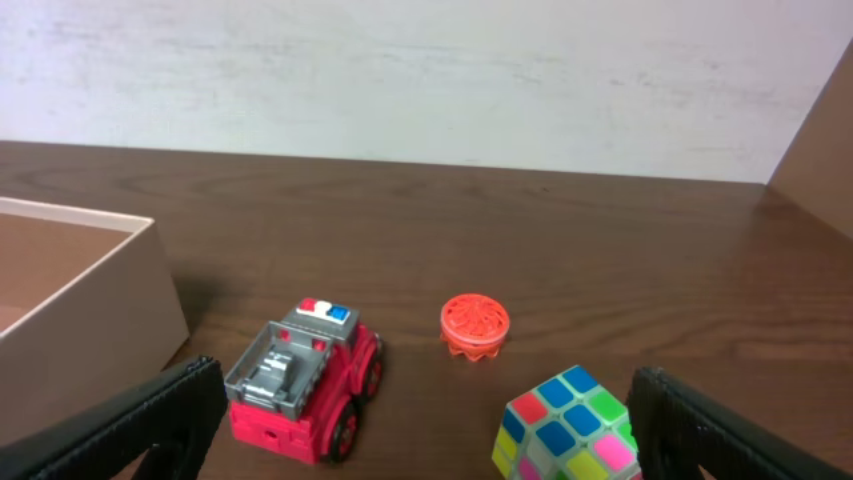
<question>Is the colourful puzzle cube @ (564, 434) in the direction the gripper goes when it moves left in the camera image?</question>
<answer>No</answer>
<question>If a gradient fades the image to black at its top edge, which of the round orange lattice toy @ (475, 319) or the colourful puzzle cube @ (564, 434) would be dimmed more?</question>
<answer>The round orange lattice toy</answer>
